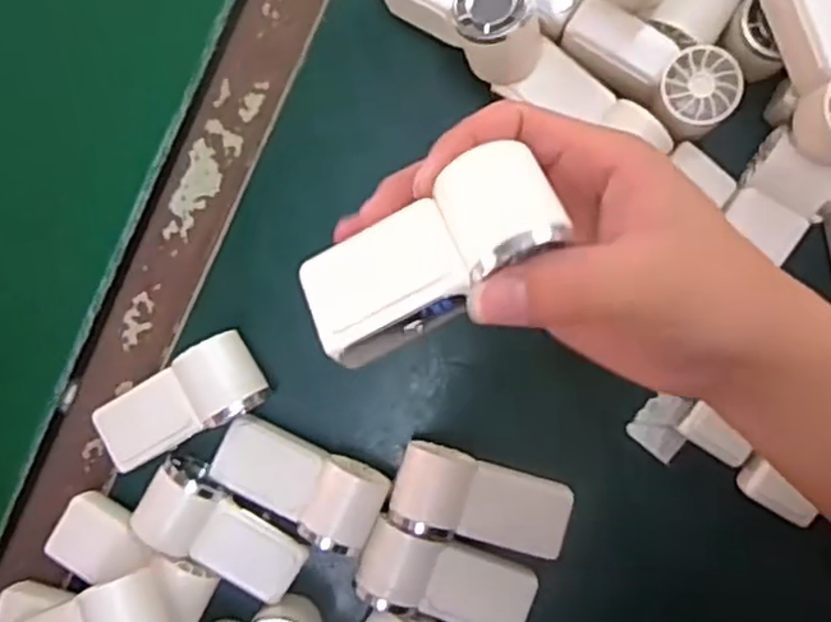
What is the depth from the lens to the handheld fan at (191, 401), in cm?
45.2
